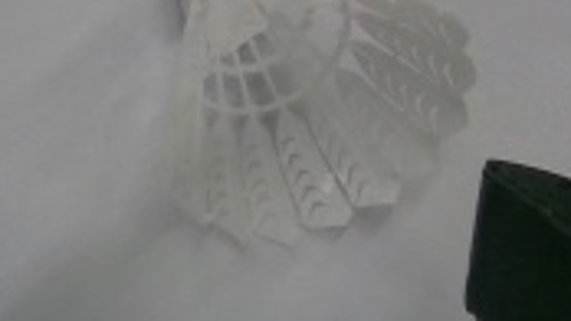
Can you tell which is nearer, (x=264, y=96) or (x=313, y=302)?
(x=313, y=302)

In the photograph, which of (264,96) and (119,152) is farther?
(264,96)

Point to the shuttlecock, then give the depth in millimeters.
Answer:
(300, 99), 179 millimeters

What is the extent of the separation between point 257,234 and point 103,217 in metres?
0.035

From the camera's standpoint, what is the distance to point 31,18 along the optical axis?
16.7 cm

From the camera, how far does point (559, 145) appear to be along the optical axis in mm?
214

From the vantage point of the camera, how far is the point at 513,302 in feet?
0.307

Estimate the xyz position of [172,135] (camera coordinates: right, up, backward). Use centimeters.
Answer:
(-2.7, 0.6, -16.5)

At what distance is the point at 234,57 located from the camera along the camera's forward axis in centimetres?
18.0

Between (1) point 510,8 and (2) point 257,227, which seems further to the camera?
(1) point 510,8

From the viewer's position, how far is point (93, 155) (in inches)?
6.07

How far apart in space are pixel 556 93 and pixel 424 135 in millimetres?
80

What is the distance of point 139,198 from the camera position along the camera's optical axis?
0.153 meters

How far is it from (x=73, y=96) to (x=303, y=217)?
60mm

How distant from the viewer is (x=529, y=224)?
0.299 feet

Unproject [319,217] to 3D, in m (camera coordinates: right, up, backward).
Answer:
(0.007, -0.013, -0.169)

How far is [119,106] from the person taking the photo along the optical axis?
0.164 m
